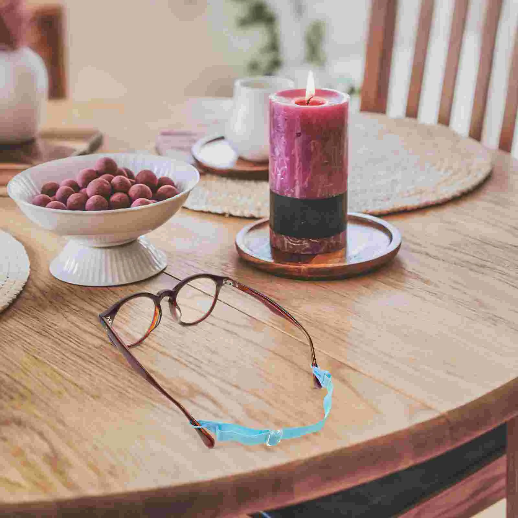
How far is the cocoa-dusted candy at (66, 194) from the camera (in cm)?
77.9
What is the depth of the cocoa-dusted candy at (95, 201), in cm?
75.0
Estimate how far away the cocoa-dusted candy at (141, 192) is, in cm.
77.9
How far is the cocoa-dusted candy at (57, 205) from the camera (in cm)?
75.3
